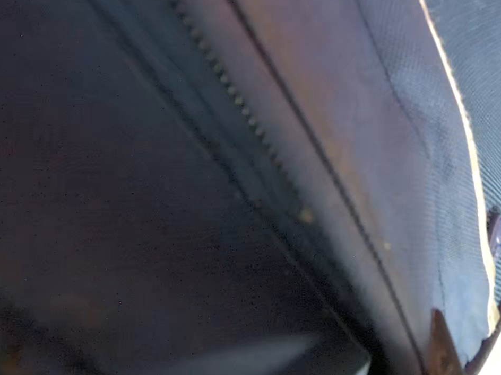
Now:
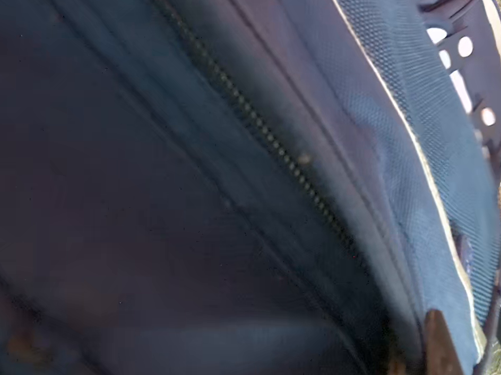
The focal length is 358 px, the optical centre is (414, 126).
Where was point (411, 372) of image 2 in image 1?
on the gripper
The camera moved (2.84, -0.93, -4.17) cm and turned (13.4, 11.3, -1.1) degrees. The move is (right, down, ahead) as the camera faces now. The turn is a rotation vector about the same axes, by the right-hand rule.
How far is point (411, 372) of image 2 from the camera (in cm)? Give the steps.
In image 1: it moves with the camera, so can't triangulate
Depth by eye ≈ 7.4 cm
